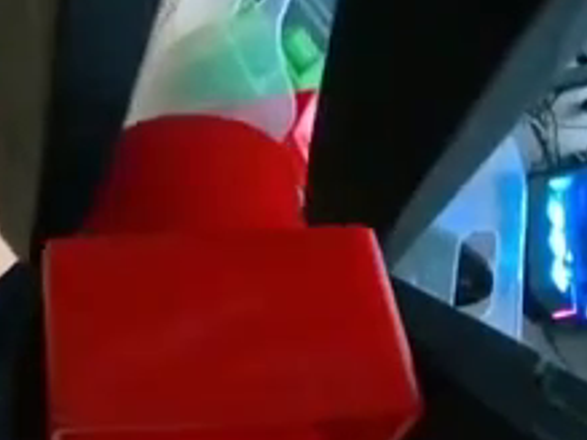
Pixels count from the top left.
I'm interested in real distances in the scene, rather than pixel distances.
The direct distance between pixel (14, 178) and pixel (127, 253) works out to 1.7cm.
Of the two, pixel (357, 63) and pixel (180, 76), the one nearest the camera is pixel (357, 63).
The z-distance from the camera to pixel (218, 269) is 8.1cm.
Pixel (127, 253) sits 8.0cm from the camera.
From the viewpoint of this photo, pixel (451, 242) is 49.3cm away.
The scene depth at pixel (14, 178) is 8.8cm.
